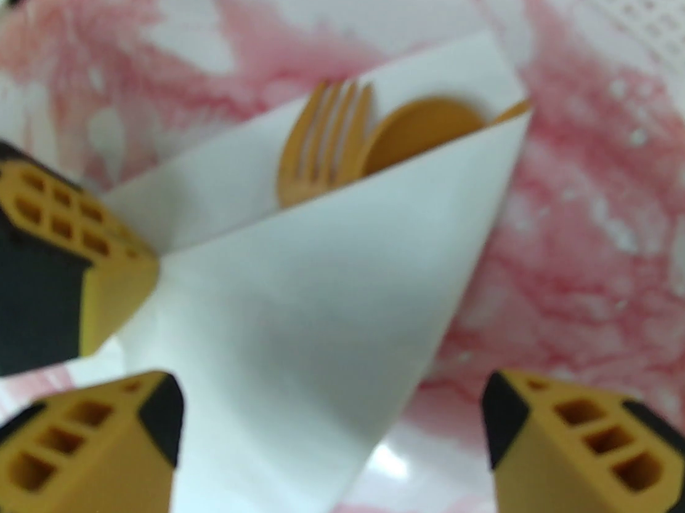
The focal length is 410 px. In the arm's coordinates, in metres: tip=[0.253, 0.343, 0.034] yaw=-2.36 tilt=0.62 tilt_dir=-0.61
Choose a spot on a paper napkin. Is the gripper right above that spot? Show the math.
Paper napkin: at (309, 302)
Spot straight below the gripper: (353, 371)
Offset right in the picture ≈ -0.014 m
Offset up in the picture ≈ 0.022 m
Picture right, in the arm's axes = (cos(yaw), sin(yaw)) = (cos(-2.36), sin(-2.36)) = (-0.710, -0.704)
Picture up, in the arm's axes = (-sin(yaw), cos(yaw)) = (0.704, -0.710)
Move = offset right × picture right + offset up × picture up = -0.014 × (-0.710, -0.704) + 0.022 × (0.704, -0.710) = (0.025, -0.006) m
New position = tip + move = (0.253, 0.343) + (0.025, -0.006) = (0.278, 0.337) m
Length of the move = √(0.025² + (-0.006)²) = 0.026 m
Lined up (within 0.02 m)? 0.026 ≥ 0.02, so no
